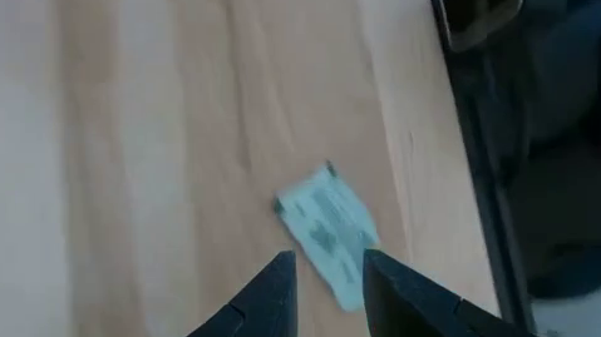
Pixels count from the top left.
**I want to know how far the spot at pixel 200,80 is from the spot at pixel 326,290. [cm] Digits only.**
10.4

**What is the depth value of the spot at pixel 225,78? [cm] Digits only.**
17.9

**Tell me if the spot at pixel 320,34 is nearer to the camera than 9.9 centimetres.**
no

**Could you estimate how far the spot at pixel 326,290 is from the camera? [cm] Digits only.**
16.8

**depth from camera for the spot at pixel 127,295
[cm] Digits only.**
14.6

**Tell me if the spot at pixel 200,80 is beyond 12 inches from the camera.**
no

